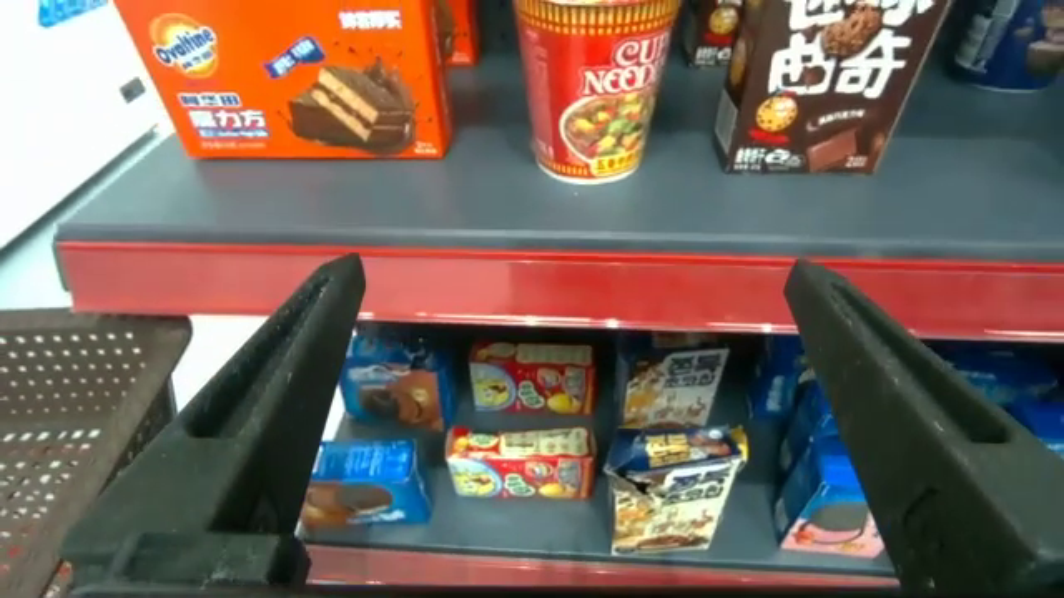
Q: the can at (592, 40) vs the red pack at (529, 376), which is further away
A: My answer is the red pack.
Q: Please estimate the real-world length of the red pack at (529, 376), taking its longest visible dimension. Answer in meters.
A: 0.156 m end to end.
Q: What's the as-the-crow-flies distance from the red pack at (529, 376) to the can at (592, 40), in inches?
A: Best guess: 18.9 in.
